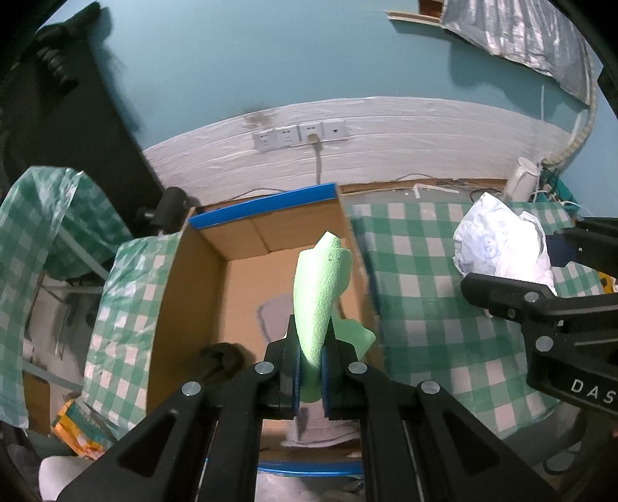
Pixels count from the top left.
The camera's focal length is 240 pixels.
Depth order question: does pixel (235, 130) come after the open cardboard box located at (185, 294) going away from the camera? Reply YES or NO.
YES.
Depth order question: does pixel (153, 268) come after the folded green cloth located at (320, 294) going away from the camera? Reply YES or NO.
YES.
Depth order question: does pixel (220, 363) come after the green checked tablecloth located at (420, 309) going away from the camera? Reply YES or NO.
NO.
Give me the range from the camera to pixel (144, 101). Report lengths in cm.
58.1 centimetres.
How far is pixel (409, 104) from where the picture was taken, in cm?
65.1 centimetres.
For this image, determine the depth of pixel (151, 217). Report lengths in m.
0.813 metres.
